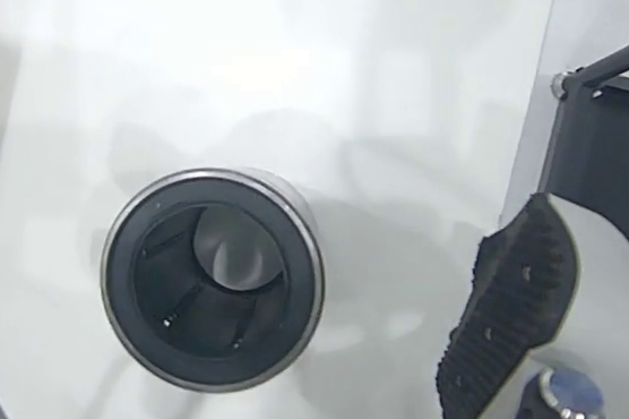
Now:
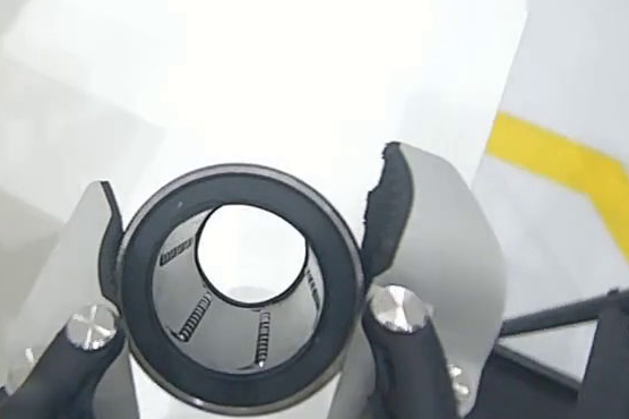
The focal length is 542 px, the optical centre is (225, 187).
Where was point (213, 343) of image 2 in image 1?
moved
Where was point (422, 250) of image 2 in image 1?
moved
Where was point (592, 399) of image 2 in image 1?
out of view
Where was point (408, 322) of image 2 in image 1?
moved
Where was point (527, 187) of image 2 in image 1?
out of view
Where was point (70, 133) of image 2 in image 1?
out of view
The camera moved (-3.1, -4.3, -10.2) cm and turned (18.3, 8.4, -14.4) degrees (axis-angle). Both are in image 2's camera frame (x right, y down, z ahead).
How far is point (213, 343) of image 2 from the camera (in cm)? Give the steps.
Match in image 1: it moved, so can't triangulate
Depth by eye ≈ 10.9 cm
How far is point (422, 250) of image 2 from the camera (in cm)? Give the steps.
Match in image 1: it moved, so can't triangulate
Depth by eye ≈ 8.8 cm
